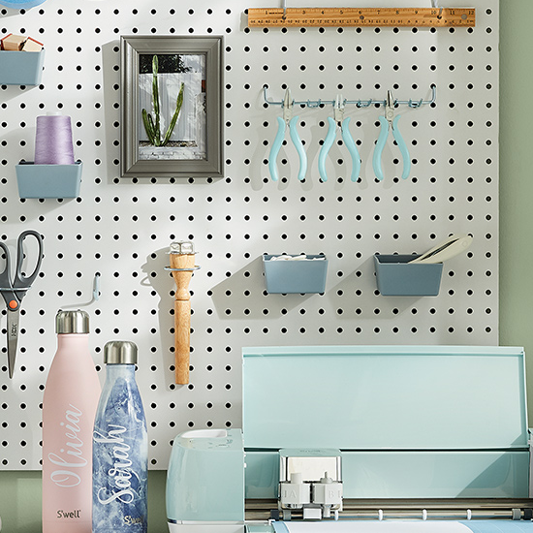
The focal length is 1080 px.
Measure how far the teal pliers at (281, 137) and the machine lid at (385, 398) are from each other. 0.37 m
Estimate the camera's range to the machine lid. 1.37 m
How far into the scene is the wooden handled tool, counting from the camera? 1.45 m
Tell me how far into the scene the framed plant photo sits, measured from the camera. 1.47 m
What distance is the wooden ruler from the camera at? 1.47 m
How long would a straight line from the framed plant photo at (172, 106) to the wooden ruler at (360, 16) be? 0.28 m
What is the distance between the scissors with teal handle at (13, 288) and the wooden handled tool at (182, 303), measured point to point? 0.23 m
